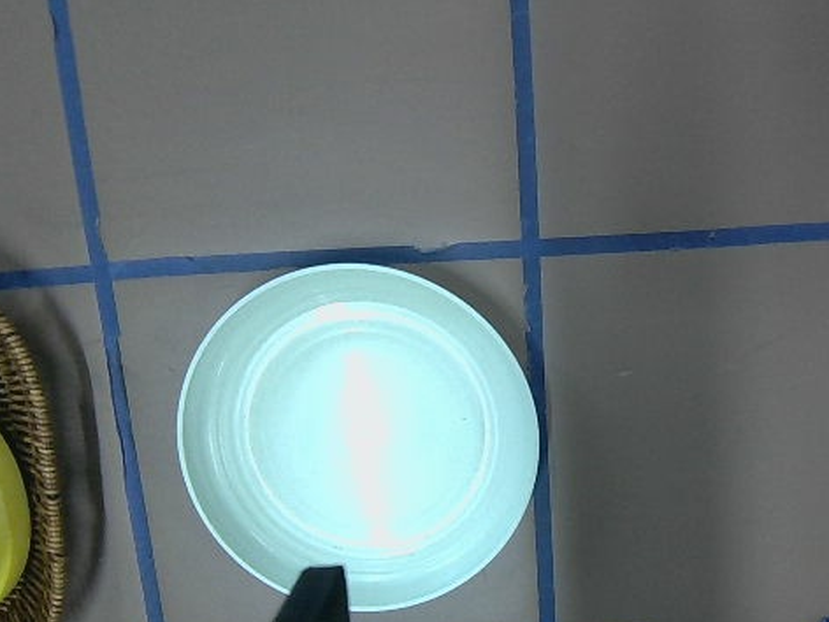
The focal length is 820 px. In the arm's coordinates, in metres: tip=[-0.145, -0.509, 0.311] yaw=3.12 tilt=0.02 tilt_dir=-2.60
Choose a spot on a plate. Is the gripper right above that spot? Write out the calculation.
Plate: pixel (357, 433)
Going straight down, the gripper lands at: (555, 349)
Offset right in the image ≈ -0.114 m
Offset up in the image ≈ -0.045 m
Image right, in the arm's axes = (cos(yaw), sin(yaw)) = (cos(3.12), sin(3.12)) = (-1.000, 0.022)
Image up, in the arm's axes = (-sin(yaw), cos(yaw)) = (-0.022, -1.000)
Move = offset right · image right + offset up · image up = -0.114 · (-1.000, 0.022) + (-0.045) · (-0.022, -1.000) = (0.115, 0.042) m
Goal = tip + move = (-0.145, -0.509) + (0.115, 0.042) = (-0.030, -0.467) m
Distance to move = √(0.115² + 0.042²) = 0.122 m
Lined up (within 0.02 m)? 0.122 ≥ 0.02, so no
